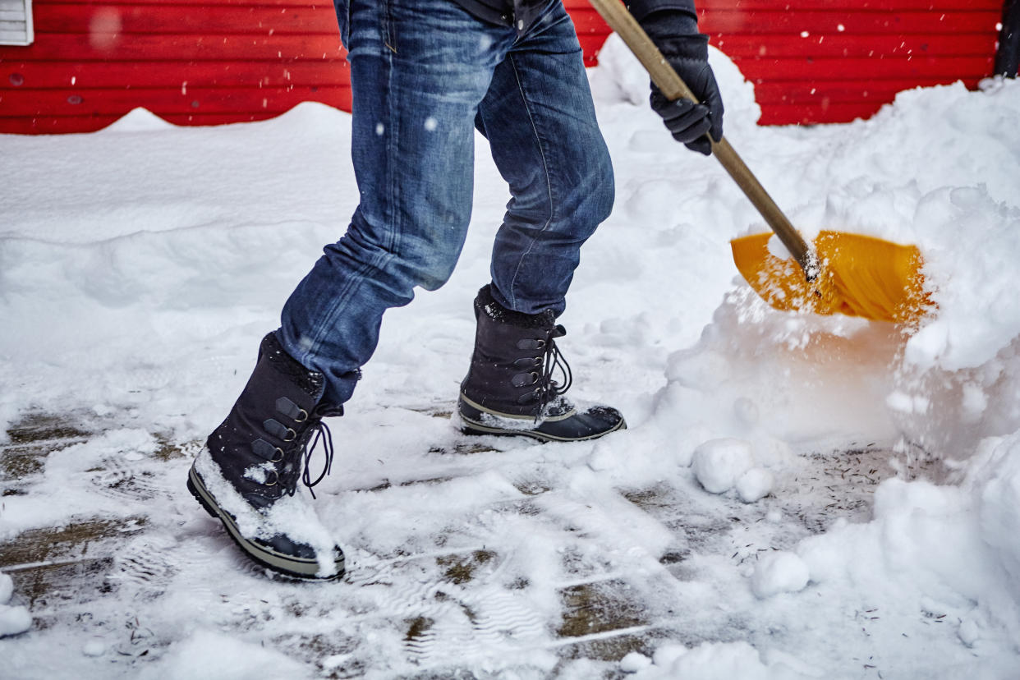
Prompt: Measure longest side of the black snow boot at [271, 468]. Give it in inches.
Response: approx. 14.6 inches

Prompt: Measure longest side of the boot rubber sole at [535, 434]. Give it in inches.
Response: approx. 13.2 inches

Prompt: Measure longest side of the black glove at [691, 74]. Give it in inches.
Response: approx. 10.2 inches

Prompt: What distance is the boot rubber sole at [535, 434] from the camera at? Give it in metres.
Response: approx. 2.168 metres

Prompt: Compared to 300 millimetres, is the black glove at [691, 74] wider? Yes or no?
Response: no

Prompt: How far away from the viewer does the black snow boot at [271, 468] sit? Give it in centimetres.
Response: approx. 173.8 centimetres

